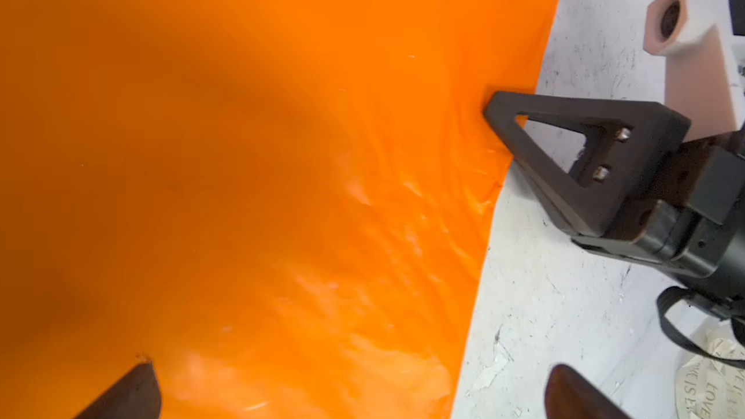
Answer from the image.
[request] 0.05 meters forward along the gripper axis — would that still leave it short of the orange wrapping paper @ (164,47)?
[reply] yes
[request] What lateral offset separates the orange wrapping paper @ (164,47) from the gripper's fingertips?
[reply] 6.1 centimeters left
